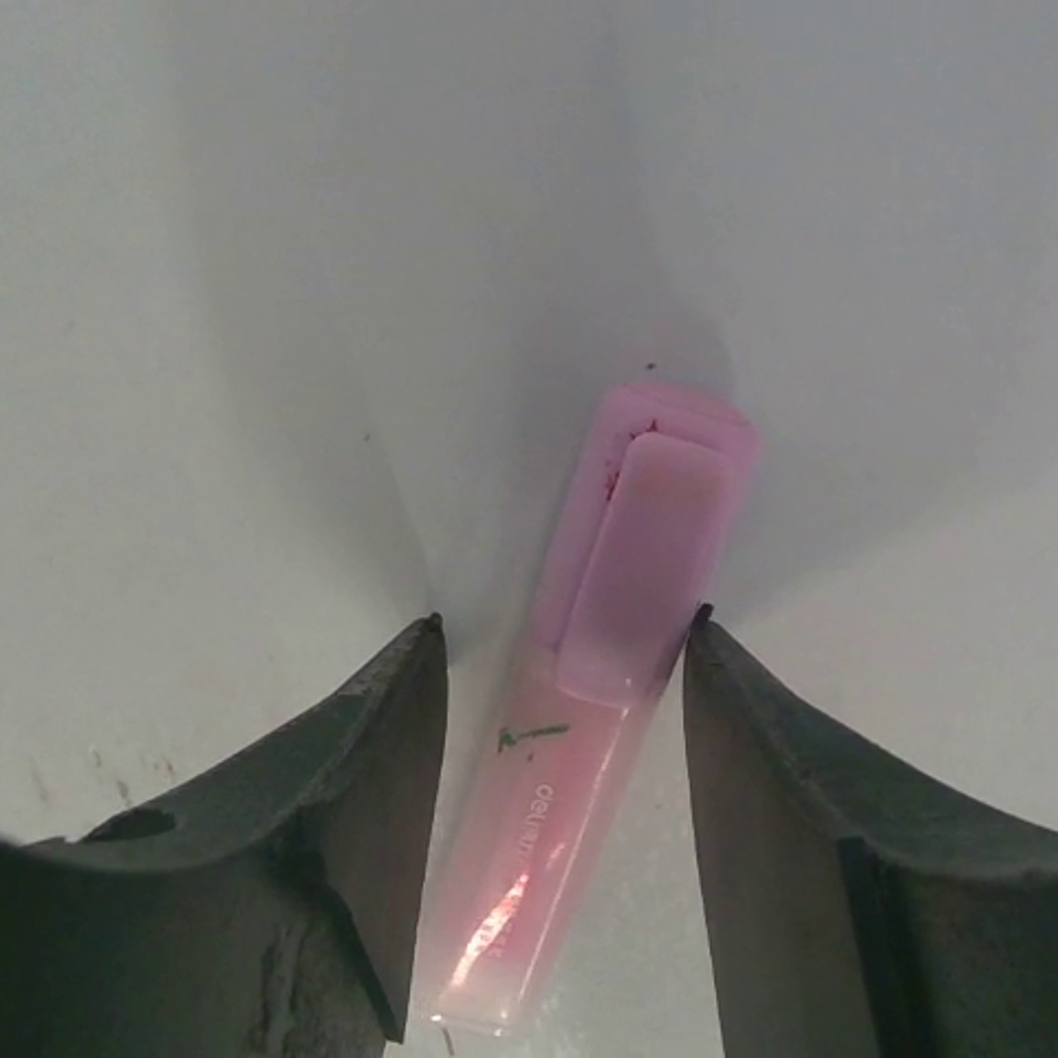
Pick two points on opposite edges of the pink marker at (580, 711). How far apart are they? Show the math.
True span ≈ 2.2 cm
Edges: (510, 685), (642, 734)
Span in the image = √((642 - 510)² + (734 - 685)²) = 141 px
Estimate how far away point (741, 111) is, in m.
0.126
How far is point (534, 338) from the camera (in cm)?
13.6
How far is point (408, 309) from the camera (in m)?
0.134
